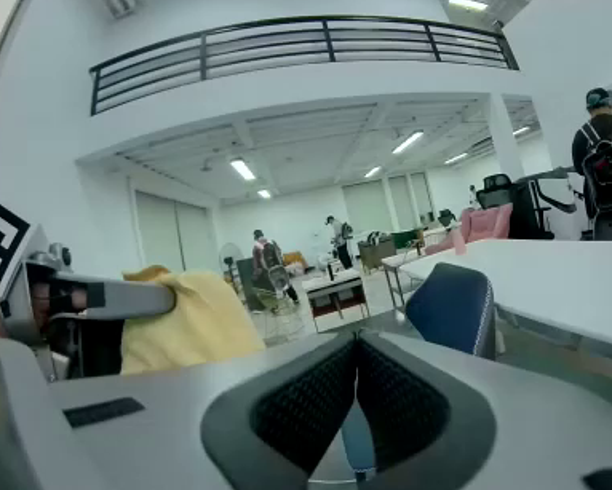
| pixel (163,72) depth estimate (m) | 2.3 |
| pixel (242,56) → pixel (163,72) length (m) | 1.0 |
| less depth (pixel (192,225) vs pixel (561,227)) | pixel (561,227) |
| dist pixel (561,227) to pixel (192,225) (m) | 6.7 |
| pixel (242,56) distance from viewpoint (m) | 2.3 |
| Euclidean distance pixel (492,160) to pixel (417,24) (m) | 4.7 |
| viewer distance to pixel (165,139) (m) | 2.9 |
